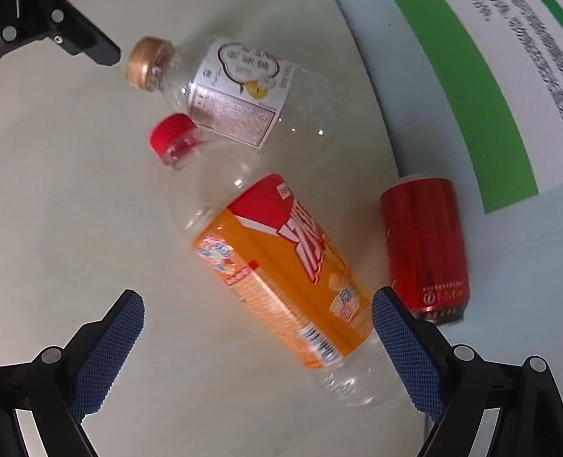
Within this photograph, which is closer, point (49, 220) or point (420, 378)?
point (420, 378)

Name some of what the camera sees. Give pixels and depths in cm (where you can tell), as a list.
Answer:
- red can (425, 245)
- white-label bottle (234, 93)
- orange-label bottle (278, 264): 15.8 cm

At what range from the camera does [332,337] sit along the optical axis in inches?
6.51

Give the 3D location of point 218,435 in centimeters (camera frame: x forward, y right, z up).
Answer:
(17.0, -3.9, -14.3)

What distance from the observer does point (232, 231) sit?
0.505ft

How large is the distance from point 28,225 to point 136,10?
19.4 cm

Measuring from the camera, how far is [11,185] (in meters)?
0.134

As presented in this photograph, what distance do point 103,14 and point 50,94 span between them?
0.299 ft

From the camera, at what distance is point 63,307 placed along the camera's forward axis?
0.144 m

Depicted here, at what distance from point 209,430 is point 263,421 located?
1.48 inches

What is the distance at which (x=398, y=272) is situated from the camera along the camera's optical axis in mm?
215

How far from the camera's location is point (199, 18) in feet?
0.661

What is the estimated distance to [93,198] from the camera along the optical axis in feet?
0.523

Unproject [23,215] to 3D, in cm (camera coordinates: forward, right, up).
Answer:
(13.7, -15.8, 0.6)

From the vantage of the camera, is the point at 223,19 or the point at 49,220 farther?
the point at 223,19

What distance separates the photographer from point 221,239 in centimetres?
15.4

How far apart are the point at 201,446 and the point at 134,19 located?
32.9 cm
